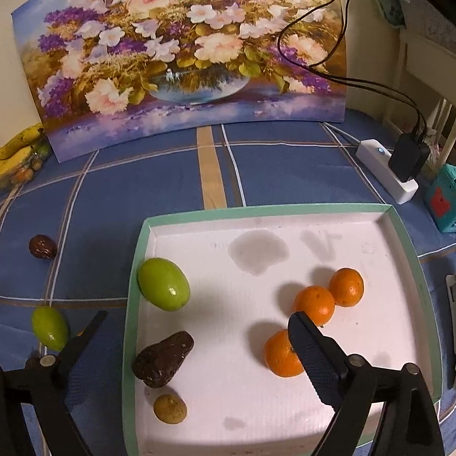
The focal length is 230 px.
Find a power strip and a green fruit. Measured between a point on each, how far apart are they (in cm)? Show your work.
Power strip: pixel (372, 154), depth ≈ 24.5 cm
Green fruit: pixel (163, 283), depth ≈ 17.8 cm
Gap across the image ≈ 33.5 cm
Depth gap = 24.5 - 17.8 = 6.7 cm
Straight-line distance = √(gap across the image² + depth gap²) = √(33.5² + 6.7²) = 34.2 cm
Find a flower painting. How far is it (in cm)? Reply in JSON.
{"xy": [115, 69], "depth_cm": 26.2}
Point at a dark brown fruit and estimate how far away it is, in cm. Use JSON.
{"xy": [156, 364], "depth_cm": 15.0}
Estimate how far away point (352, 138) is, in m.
0.288
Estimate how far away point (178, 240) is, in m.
0.236
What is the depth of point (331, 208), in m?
0.206
